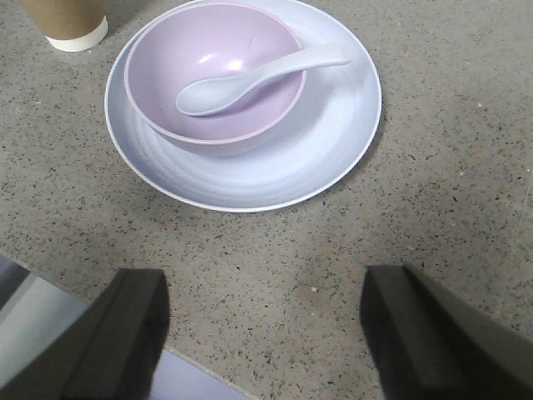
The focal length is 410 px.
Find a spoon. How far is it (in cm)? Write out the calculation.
Pixel: (208, 96)
Endpoints: (175, 106), (353, 53)
Size in the image = sqrt((353 - 175)**2 + (106 - 53)**2) = 186 px
True size ~ 15.4 cm
Depth = focal length * true size / size in the image = 410 * 15.4 / 186 = 33.9 cm
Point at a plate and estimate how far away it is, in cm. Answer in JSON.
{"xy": [326, 133], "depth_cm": 34.6}
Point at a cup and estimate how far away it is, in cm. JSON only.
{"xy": [72, 25], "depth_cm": 37.3}
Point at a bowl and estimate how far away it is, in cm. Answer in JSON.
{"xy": [196, 42], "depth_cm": 35.4}
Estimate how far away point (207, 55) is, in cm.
36.4
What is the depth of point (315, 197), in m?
0.326
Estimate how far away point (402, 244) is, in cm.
30.9
